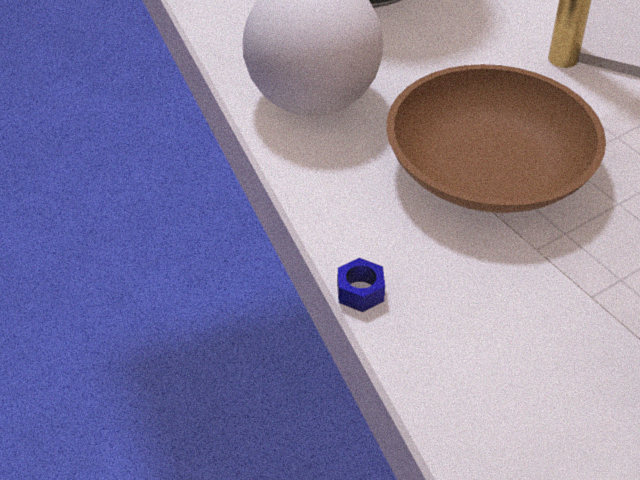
By my estimate, the bowl at [495, 137] is 17.1 inches from the camera.
By my estimate, the nut at [360, 274] is 15.1 inches from the camera.
By my estimate, the spot at pixel [270, 37] is 16.3 inches from the camera.
By my estimate, the ball at [312, 52] is 16.1 inches from the camera.
